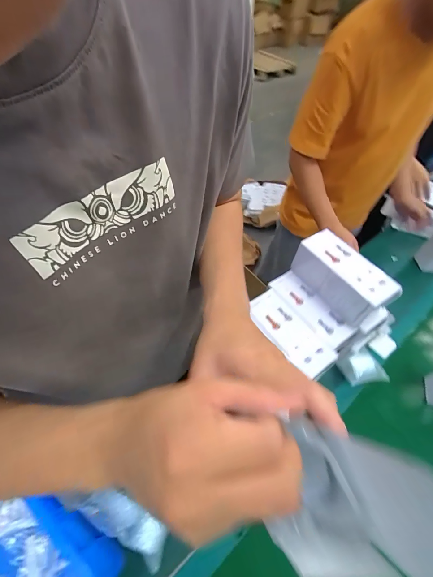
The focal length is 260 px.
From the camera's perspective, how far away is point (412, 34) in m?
0.521

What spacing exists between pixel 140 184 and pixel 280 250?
34.59 inches

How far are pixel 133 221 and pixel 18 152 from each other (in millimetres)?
91

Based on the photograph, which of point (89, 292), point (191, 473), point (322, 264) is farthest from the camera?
point (322, 264)

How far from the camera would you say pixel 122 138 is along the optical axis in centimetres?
19.5

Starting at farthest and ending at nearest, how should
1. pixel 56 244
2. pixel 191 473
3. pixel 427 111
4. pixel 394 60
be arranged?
pixel 427 111 > pixel 394 60 > pixel 56 244 > pixel 191 473

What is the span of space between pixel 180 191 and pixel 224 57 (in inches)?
4.51

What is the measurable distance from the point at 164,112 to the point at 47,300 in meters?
0.173

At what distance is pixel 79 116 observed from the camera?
6.71 inches

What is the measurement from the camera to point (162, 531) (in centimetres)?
46.2

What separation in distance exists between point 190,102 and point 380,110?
64.4cm

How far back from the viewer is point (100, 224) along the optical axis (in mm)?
216

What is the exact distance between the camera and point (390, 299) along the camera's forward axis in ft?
1.358

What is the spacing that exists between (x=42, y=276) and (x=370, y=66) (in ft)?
2.524

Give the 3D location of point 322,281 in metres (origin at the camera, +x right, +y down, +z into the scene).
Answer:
(0.191, -0.013, 0.468)

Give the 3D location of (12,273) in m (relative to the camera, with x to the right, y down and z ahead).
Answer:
(-0.135, -0.010, 0.172)

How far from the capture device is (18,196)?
0.163 meters

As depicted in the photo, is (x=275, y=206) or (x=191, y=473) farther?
(x=275, y=206)

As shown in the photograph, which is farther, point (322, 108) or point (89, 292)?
point (322, 108)

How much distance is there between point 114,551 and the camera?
19.12 inches

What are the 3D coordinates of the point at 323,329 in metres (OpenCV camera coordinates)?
(0.185, 0.072, 0.450)

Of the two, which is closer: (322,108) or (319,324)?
(319,324)

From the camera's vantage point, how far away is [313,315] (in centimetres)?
46.6
